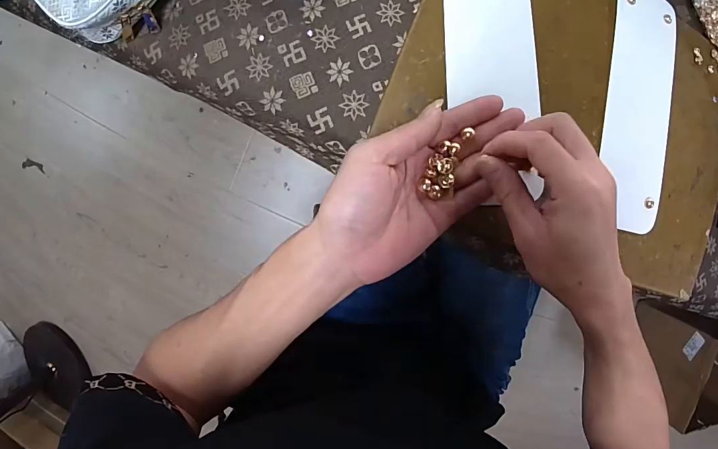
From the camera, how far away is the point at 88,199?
1.082m

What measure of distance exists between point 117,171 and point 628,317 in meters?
1.264

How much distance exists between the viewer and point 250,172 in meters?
1.068

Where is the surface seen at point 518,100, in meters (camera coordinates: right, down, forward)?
(0.139, -0.107, 0.327)

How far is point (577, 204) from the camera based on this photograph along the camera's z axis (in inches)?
8.83

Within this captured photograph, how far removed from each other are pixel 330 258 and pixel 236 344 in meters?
0.114

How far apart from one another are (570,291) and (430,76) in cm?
21.0

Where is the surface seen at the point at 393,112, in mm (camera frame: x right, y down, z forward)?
(28, -93, 333)

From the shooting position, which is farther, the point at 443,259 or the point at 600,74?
the point at 443,259

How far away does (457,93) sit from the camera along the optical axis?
0.329 m

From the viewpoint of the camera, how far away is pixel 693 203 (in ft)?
1.094

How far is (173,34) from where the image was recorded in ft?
1.101

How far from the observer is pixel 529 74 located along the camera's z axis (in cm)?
32.4

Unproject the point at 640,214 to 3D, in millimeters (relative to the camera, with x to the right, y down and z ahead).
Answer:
(274, -1, 333)

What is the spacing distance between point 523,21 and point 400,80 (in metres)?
0.132

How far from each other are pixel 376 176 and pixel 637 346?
246mm

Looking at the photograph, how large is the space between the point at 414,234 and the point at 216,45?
247 mm

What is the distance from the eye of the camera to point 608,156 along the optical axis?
332mm

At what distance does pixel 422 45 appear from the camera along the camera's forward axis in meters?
0.326
